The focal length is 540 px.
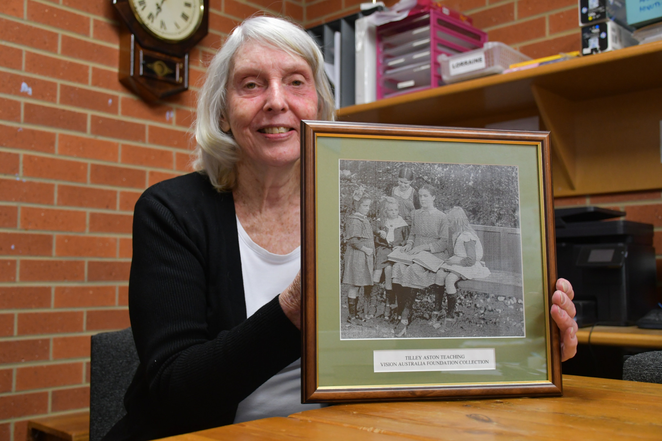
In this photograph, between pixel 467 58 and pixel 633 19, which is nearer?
pixel 633 19

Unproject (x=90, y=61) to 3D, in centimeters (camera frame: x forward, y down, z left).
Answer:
(202, -59, 89)

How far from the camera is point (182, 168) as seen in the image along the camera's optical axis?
7.52 ft

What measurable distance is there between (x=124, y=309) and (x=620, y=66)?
1.86 m

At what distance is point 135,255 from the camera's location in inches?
39.8

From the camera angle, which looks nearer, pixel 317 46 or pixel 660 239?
pixel 317 46

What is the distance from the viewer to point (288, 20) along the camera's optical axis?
1.25m

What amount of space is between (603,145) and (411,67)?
2.39 ft

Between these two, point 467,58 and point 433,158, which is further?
point 467,58

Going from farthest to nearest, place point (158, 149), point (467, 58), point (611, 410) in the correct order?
point (158, 149)
point (467, 58)
point (611, 410)

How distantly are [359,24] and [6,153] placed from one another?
135 centimetres

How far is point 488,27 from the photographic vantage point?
220cm

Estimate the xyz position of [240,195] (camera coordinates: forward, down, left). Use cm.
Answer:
(117, -5, 20)

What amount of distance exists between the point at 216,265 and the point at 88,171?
3.93 ft

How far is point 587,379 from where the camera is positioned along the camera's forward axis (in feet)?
2.93

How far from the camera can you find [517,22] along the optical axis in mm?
2109

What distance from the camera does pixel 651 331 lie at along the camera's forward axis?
4.57 feet

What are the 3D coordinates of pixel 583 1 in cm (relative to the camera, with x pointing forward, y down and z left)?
(167, -67, -78)

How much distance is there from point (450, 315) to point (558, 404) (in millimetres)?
172

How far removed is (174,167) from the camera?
226 cm

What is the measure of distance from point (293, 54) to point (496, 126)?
1.21m

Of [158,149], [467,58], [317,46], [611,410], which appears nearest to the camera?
[611,410]

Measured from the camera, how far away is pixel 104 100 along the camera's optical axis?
2.04 metres
